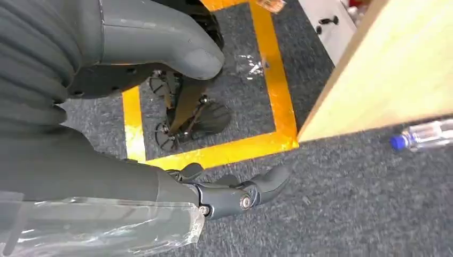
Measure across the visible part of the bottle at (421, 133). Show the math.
True span ≈ 6.2 cm
Edges: (420, 124), (424, 148)
Span in the image = √((424 − 420)² + (148 − 124)²) = 24 px
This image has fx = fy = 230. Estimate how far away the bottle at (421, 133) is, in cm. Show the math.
Distance from the camera = focal length × true span / span in the image = 230 × 6.2 / 24 = 59.4 cm
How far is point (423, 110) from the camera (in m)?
0.52
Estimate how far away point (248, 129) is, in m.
0.70
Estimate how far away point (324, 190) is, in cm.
62.5
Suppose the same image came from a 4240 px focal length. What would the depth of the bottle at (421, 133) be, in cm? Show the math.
Distance from the camera = focal length × true span / span in the image = 4240 × 6.2 / 24 = 1095.3 cm
